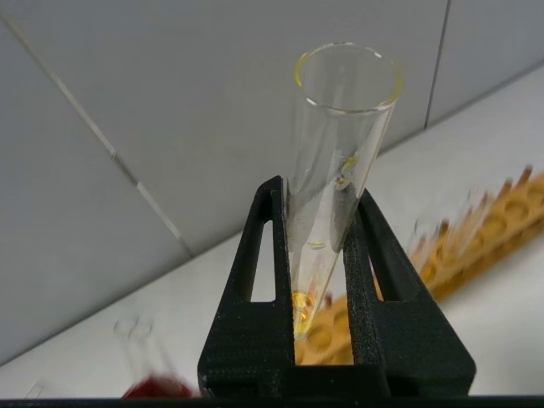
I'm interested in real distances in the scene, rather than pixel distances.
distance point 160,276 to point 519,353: 44.0 cm
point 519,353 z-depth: 36.3 cm
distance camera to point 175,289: 49.0 cm
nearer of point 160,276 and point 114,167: Point 114,167
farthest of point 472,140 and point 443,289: Point 472,140
